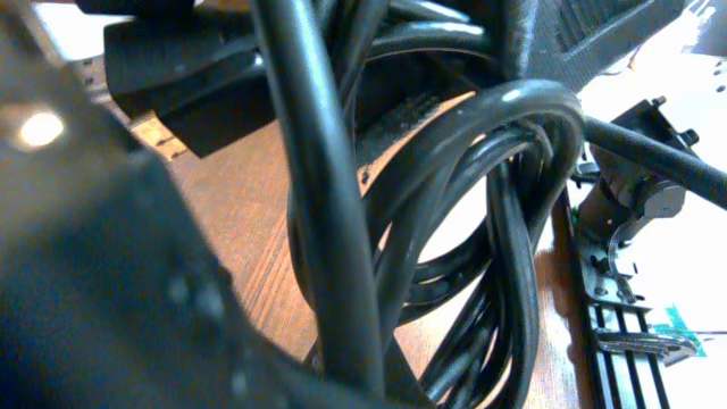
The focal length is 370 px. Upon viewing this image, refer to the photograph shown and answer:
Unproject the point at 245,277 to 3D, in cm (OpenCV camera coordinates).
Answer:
(-13.4, 8.2, 41.8)

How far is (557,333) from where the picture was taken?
377mm

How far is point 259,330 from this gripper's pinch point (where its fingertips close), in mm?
321

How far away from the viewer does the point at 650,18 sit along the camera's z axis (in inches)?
3.96

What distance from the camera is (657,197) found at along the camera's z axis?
0.322m

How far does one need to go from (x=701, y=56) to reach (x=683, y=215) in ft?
8.125

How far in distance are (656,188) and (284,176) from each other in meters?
0.413

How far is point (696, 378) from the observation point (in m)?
0.342

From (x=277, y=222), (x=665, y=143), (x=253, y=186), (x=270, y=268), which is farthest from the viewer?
(x=253, y=186)

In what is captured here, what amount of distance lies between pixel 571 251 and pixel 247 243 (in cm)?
38.3

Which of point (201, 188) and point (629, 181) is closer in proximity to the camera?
point (629, 181)

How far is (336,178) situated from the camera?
5.2 centimetres

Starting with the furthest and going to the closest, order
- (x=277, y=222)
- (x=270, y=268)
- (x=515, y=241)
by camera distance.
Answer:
(x=277, y=222), (x=270, y=268), (x=515, y=241)

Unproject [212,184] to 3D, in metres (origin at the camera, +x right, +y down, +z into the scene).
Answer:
(-0.207, -0.028, 0.505)

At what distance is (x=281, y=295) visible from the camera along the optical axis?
1.328ft

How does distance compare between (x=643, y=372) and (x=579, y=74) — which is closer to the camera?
(x=579, y=74)

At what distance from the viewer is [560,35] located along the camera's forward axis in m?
0.086

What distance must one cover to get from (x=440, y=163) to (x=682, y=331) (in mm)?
435

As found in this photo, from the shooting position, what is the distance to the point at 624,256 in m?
0.402

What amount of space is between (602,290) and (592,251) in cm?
4.7

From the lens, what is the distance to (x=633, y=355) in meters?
0.344

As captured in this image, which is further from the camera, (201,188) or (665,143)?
(201,188)

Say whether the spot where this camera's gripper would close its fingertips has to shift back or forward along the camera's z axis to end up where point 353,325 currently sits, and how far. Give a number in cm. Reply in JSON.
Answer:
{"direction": "back", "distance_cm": 4.0}

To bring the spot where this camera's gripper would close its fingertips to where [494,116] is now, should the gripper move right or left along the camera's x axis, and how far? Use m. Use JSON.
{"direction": "right", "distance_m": 0.028}

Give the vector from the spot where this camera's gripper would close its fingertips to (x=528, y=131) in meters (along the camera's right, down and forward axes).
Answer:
(0.044, -0.053, 0.001)

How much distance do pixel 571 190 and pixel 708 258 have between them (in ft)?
0.545

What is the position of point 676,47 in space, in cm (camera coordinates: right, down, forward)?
(180.2, -91.2, 210.8)
